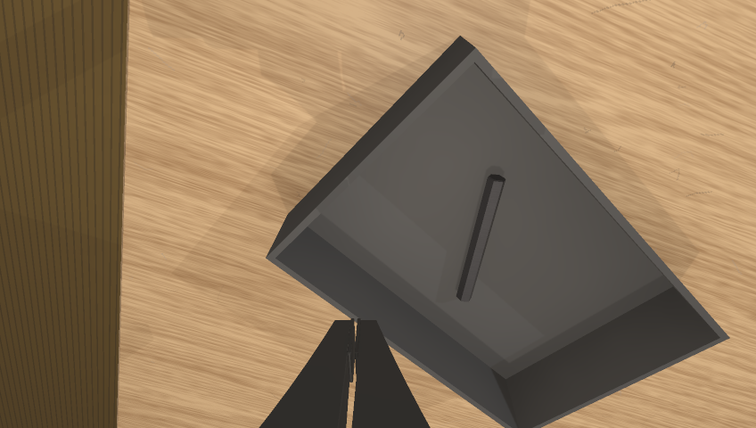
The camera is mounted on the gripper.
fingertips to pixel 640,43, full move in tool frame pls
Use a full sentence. To bring the fingertips to pixel 640,43, the gripper must move 11.3 cm right, 8.6 cm up and 7.4 cm forward.
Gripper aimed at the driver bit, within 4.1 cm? No.
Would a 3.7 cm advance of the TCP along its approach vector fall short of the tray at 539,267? Yes.
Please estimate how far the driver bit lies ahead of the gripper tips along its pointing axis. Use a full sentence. Only counting the approach direction, the driver bit is forward of the fingertip plane by 6.7 cm.
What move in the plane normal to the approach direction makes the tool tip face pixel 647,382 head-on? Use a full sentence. The alignment correction needed for pixel 647,382 in the gripper's frame is 18.4 cm right and 11.9 cm down.
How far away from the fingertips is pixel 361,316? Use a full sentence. Pixel 361,316 lies roughly 5.3 cm from the fingertips.
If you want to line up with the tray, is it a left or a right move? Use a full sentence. The side of the gripper that the tray is on is the right.
